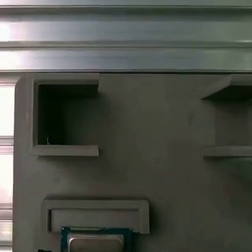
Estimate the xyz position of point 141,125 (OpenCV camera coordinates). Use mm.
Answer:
(8, 0, 188)

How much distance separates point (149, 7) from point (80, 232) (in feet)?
0.456

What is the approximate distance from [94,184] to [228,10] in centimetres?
13.4

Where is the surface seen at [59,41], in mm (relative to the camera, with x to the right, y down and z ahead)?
(-41, -51, 194)

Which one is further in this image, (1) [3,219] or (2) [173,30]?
(2) [173,30]

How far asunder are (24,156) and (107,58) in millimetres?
77

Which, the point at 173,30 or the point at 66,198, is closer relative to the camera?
the point at 66,198

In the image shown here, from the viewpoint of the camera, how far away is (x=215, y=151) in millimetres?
171

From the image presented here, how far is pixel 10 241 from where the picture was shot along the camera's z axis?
18.0cm

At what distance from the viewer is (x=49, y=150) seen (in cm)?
14.2

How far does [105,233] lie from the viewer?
169 mm

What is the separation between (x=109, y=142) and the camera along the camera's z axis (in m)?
0.185

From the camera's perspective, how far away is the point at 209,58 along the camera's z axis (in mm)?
204

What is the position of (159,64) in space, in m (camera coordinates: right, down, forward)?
(0.019, -0.037, 0.199)

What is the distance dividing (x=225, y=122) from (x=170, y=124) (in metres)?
0.032

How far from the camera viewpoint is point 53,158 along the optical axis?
0.180m

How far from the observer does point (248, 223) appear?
0.627ft

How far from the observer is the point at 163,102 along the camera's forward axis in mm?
191

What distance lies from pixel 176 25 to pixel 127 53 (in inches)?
1.37

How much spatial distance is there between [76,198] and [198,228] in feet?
0.235
